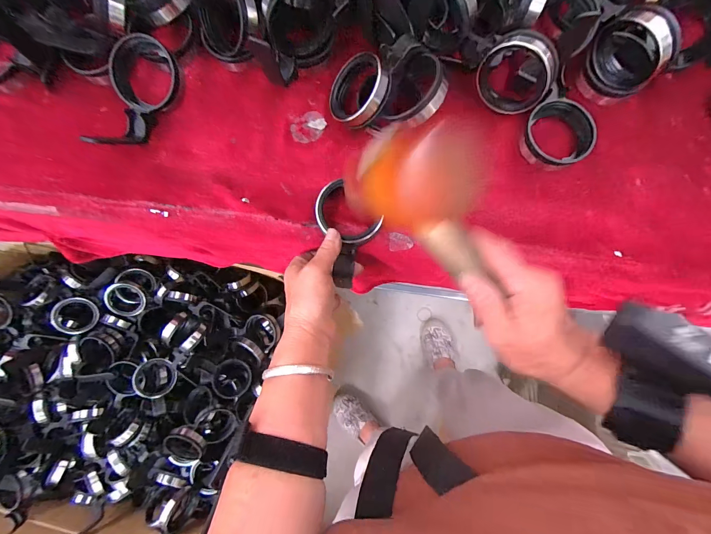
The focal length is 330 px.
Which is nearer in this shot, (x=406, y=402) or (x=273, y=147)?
(x=273, y=147)

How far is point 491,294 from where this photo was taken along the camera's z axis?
0.781 ft

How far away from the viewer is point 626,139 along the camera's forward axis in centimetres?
38.2

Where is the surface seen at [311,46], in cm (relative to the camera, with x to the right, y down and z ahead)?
(-4.9, -24.3, 36.5)

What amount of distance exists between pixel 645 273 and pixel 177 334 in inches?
28.04

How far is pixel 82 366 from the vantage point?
0.631 metres

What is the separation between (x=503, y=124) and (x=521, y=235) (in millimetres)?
126

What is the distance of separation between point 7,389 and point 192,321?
15.27 inches

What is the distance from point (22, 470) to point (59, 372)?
205 mm

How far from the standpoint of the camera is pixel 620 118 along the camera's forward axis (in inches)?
15.08

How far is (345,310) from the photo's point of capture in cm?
86.8

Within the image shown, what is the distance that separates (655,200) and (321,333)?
39.0 centimetres

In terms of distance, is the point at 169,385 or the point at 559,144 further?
the point at 169,385

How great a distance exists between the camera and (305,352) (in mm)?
284

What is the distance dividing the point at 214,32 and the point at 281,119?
0.118 m

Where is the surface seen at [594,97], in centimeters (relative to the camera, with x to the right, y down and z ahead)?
(27.4, -19.4, 38.0)

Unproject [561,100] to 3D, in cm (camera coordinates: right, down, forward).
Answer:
(21.9, -17.7, 35.2)

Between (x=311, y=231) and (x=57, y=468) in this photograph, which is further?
(x=57, y=468)

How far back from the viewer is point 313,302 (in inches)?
11.50

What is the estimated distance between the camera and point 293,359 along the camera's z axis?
0.276 meters

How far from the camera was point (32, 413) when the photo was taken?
62.6 cm

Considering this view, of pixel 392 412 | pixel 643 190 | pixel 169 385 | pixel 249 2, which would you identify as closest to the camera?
pixel 249 2

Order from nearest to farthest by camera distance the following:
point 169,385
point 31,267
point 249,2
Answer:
1. point 249,2
2. point 169,385
3. point 31,267
